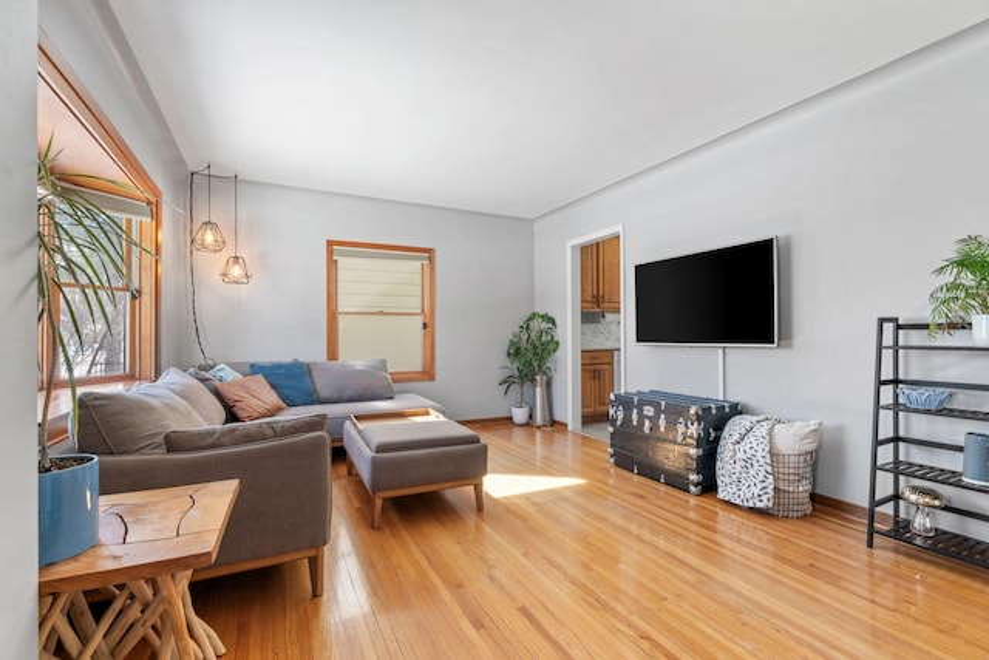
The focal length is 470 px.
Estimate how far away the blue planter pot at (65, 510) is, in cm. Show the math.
Edges: (68, 455), (69, 559)
Actual size ≈ 23.6 cm
Size in the image = √((69 − 68)² + (559 − 455)²) = 104 px
Depth = focal length × actual size ÷ size in the image = 470 × 23.6 ÷ 104 = 106.7 cm
